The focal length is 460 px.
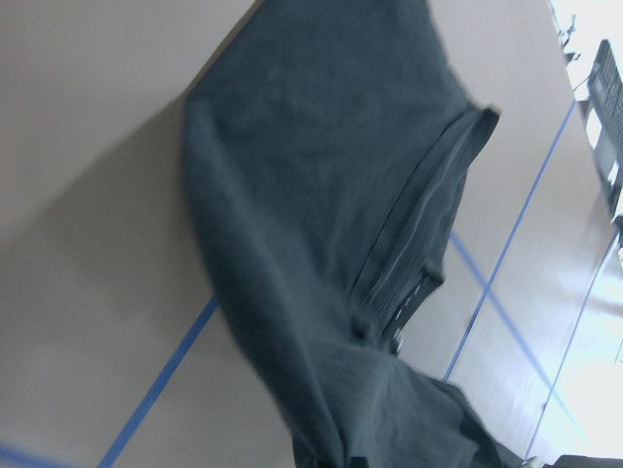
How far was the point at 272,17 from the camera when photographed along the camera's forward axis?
0.39 metres

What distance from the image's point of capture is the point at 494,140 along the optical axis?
65.4cm

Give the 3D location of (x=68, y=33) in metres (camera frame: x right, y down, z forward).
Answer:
(-0.153, -0.127, 0.289)

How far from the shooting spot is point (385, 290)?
0.52 metres

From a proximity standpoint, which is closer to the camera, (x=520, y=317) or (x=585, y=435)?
(x=520, y=317)

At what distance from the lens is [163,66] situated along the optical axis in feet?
1.09

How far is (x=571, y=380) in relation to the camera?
1.00m

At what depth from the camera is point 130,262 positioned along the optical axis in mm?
332

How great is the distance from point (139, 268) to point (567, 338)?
0.92 metres

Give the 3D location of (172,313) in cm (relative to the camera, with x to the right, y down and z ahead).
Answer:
(-10.9, 6.2, 35.9)

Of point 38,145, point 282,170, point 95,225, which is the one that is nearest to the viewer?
point 38,145

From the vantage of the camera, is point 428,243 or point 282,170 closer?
point 282,170

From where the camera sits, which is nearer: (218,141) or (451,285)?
(218,141)

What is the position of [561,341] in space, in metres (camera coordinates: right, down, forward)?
(0.504, 0.217, 0.926)

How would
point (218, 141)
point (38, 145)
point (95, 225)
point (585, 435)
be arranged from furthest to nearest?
point (585, 435), point (218, 141), point (95, 225), point (38, 145)

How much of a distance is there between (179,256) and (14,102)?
0.483ft

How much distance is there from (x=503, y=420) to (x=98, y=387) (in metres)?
0.71

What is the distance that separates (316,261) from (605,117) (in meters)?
1.10

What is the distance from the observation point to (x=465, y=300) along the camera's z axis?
2.156 ft

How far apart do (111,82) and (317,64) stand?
189 millimetres

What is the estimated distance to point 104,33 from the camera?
30.3cm

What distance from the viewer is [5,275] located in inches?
11.07

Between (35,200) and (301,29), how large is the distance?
0.26 m
